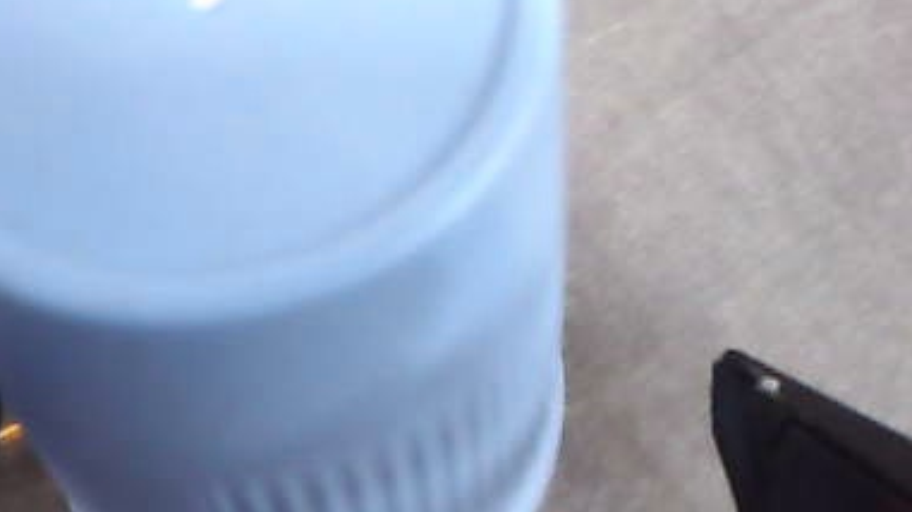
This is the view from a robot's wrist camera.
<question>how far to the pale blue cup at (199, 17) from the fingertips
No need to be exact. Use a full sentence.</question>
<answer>The pale blue cup is located 6 centimeters from the end effector's fingertips.</answer>
